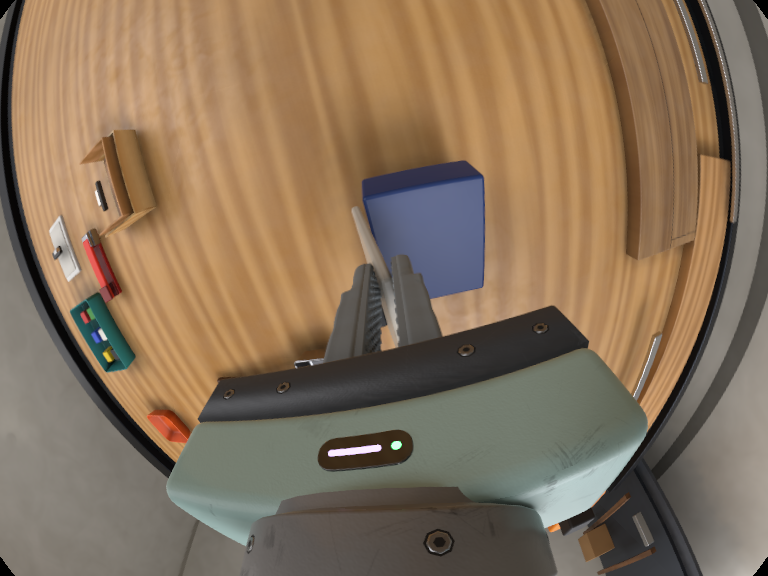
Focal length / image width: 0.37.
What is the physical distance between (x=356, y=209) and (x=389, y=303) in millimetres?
106

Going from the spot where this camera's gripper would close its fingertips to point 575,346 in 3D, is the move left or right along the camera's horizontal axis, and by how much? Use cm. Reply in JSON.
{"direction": "right", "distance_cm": 4.4}

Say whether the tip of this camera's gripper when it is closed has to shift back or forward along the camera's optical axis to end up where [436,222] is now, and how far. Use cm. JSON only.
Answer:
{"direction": "forward", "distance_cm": 8.8}

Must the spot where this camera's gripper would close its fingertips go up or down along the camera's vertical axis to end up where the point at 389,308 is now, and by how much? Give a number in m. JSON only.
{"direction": "down", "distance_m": 0.021}

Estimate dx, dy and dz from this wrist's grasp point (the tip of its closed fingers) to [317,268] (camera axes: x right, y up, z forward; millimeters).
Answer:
(-93, 19, 196)

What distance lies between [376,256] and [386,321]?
0.091 meters

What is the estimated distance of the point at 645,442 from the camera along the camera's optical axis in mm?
716

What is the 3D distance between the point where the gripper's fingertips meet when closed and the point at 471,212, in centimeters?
13.8

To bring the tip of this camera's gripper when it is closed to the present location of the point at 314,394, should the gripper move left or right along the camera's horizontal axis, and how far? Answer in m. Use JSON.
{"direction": "left", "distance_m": 0.019}

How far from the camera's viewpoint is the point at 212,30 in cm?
22.2

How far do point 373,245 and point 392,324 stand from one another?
0.183 feet

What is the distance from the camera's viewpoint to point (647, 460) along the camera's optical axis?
1086mm

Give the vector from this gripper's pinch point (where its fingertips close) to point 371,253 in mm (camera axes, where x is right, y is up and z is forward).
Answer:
(-9, 15, 1)

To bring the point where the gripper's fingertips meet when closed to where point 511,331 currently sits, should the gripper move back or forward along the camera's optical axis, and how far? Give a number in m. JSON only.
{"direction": "back", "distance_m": 0.118}

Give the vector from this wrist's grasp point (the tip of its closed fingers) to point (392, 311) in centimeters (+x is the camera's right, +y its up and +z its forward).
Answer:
(0.4, -2.3, -0.5)

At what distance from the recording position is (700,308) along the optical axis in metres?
0.400

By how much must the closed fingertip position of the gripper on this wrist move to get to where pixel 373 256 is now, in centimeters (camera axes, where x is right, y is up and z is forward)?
(-0.8, 1.3, -0.2)

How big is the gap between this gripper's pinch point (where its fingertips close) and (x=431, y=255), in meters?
0.129

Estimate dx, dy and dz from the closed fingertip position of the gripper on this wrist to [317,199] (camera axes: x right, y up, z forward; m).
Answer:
(-0.086, 0.105, 0.156)

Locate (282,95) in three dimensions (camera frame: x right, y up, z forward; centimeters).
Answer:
(-12.7, 24.1, 28.0)
